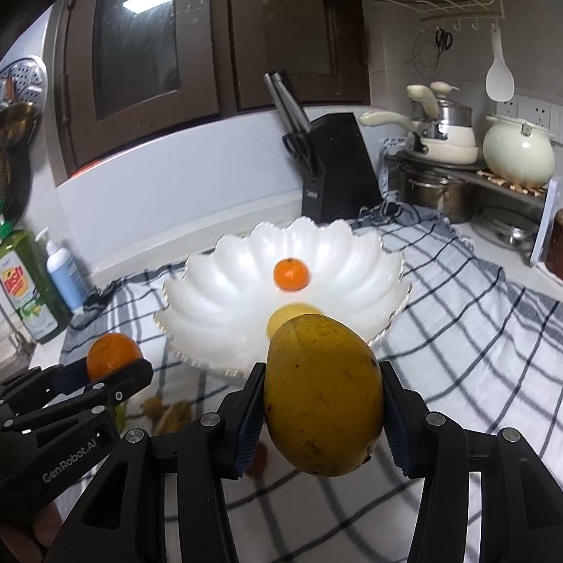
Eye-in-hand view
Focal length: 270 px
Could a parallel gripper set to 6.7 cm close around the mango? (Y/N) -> Y.
